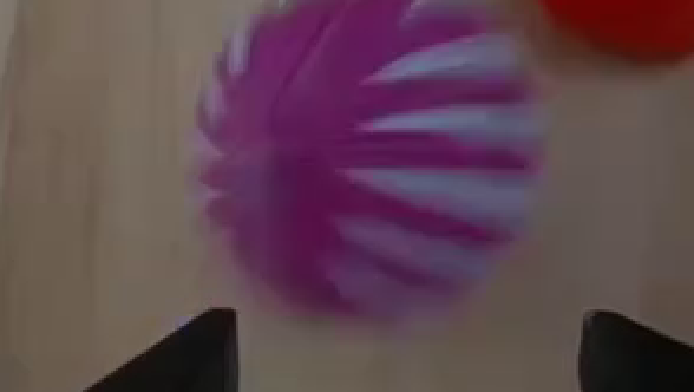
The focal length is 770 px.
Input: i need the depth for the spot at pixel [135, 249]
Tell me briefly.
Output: It's 0.146 m away.
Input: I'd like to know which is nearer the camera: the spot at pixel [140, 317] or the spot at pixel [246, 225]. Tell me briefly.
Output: The nearer one is the spot at pixel [246, 225].
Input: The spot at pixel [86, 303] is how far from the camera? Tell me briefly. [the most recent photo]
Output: Maybe 0.146 m.
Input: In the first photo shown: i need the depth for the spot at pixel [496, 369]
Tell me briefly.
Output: Estimated at 0.141 m.
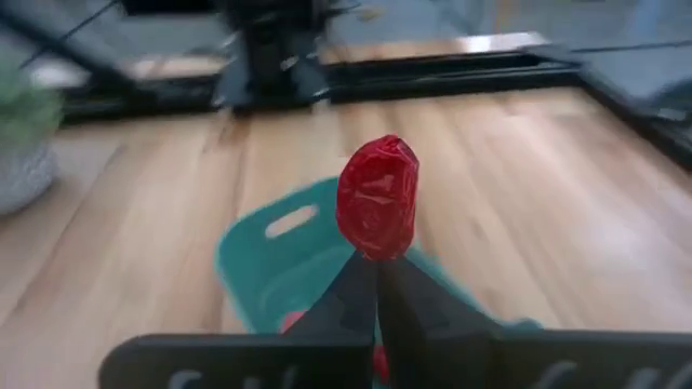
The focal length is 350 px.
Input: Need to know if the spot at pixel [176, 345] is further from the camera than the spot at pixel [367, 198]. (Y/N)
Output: N.
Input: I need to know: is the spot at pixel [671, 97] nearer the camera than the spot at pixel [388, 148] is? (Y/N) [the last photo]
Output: N.
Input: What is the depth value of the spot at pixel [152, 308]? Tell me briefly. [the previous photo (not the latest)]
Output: I'd say 0.145 m.
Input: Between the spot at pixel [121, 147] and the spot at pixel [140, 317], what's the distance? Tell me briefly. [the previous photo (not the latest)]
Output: Best guess: 0.033 m.
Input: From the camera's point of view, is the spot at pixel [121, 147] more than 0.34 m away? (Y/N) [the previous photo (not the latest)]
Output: N.
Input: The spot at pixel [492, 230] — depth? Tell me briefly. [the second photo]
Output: 0.265 m from the camera.
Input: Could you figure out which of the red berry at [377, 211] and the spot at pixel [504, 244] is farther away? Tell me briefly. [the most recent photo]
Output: It would be the spot at pixel [504, 244].
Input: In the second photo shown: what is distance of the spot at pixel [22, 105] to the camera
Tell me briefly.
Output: The camera is 0.257 m from the spot at pixel [22, 105].
